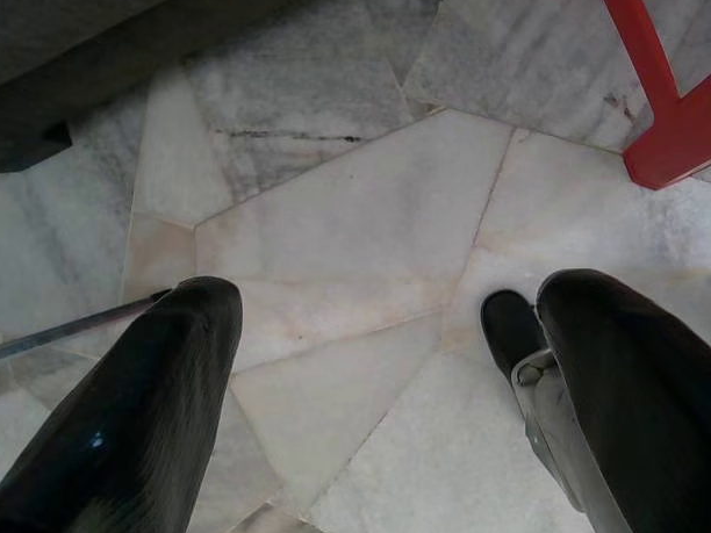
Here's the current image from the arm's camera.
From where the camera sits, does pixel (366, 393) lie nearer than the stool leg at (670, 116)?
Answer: no
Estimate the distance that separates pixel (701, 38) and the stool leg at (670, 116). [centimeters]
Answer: about 18.7 centimeters
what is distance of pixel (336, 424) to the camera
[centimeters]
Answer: about 68.0 centimeters
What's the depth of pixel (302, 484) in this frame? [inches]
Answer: about 27.3 inches
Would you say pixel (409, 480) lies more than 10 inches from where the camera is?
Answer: yes
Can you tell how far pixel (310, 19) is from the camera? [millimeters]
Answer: about 671 millimeters
